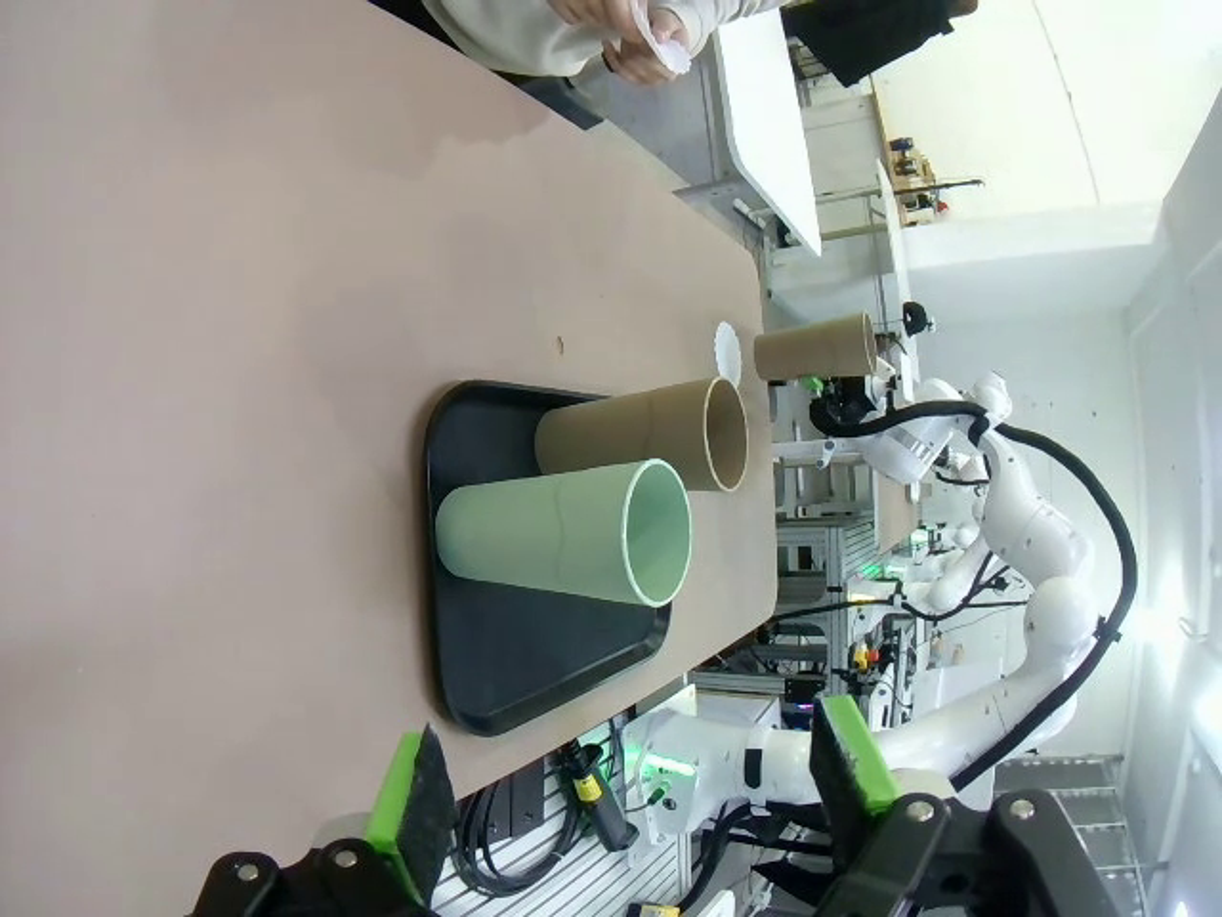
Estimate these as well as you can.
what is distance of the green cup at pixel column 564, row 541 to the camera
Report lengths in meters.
~0.396 meters

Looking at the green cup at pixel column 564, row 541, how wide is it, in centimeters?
~7.1 centimeters

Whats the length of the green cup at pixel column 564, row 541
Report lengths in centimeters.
~17.2 centimeters

